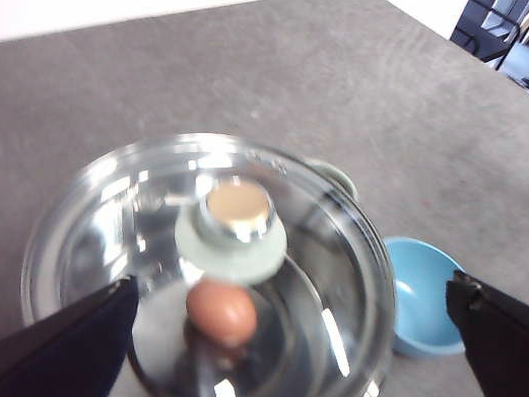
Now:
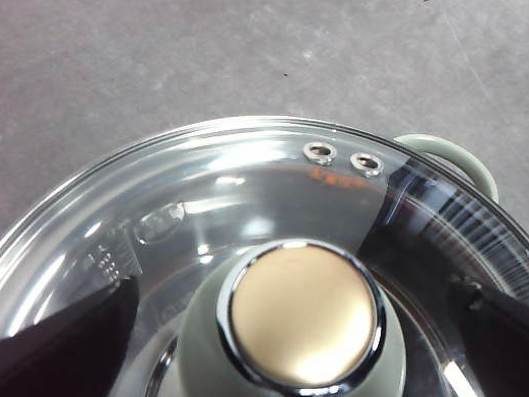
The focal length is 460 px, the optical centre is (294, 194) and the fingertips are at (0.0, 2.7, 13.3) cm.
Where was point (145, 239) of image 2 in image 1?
[140, 210]
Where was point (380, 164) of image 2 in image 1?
[287, 167]
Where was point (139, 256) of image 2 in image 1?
[136, 220]
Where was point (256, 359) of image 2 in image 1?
[218, 222]
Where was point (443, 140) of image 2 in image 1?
[333, 168]
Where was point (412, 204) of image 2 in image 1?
[308, 195]
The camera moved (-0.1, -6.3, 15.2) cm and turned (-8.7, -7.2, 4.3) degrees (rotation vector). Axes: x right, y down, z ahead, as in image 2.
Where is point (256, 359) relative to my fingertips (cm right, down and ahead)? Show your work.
In image 1: (218, 222)
Lens distortion: small
With the camera's turn undone = (218, 222) rotated by (8.7, 7.2, -4.3) degrees = (276, 155)
Shift in y = 155 − 359 = -204 px
Pixels from centre = 155 − 194 = -39 px
Depth = (focal length × move down − pixels from centre × move ahead) ÷ shift = (460 × (-6.3) − (-39) × 15.2) ÷ (-204) = (-2898 − (-592.8)) ÷ (-204) = -2305.2 ÷ (-204) = 11.3 cm
Right of the camera = (x − centre x) × depth ÷ focal length = (256 − 294) × 11.3 ÷ 460 = -0.9 cm
Down from the camera = (y − centre y) × depth ÷ focal length = (359 − 194) × 11.3 ÷ 460 = 4.1 cm
From the fingertips = (right, down, depth) − fingertips = (-0.9, 4.1, 11.3) − (0.0, 2.7, 13.3) = (-0.9, 1.4, -2.0) cm
Between the fingers? yes
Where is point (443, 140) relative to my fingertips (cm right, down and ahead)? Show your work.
In image 1: (333, 168)
Lens distortion: small
With the camera's turn undone = (333, 168) rotated by (8.7, 7.2, -4.3) degrees = (389, 90)
Shift in x = 389 − 443 = -54 px
Pixels from centre = 389 − 294 = 95 px
Depth = (focal length × move right − pixels from centre × move ahead) ÷ shift = (460 × (-0.1) − 95 × 15.2) ÷ (-54) = (-46 − 1444) ÷ (-54) = -1490 ÷ (-54) = 27.6 cm
Right of the camera = (x − centre x) × depth ÷ focal length = (443 − 294) × 27.6 ÷ 460 = 8.9 cm
Down from the camera = (y − centre y) × depth ÷ focal length = (140 − 194) × 27.6 ÷ 460 = -3.2 cm
From the fingertips = (right, down, depth) − fingertips = (8.9, -3.2, 27.6) − (0.0, 2.7, 13.3) = (8.9, -5.9, 14.3) cm
Between the fingers? no
